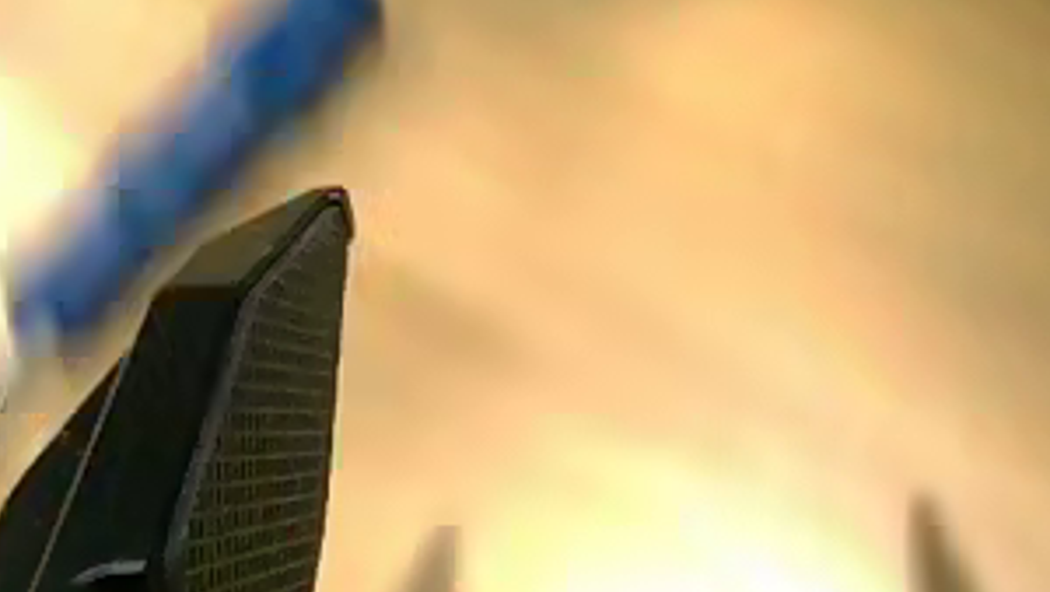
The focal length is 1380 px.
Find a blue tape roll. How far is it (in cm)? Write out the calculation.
Position in the image: (295, 47)
Opposite edges: (157, 116), (228, 188)
Apparent span = √((228 − 157)² + (188 − 116)²) = 101 px
True span ≈ 2.0 cm
Depth = focal length × true span / apparent span = 1380 × 2.0 / 101 = 27.3 cm
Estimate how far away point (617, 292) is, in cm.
25.7
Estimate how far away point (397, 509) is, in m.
0.239
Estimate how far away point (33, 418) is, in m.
0.243
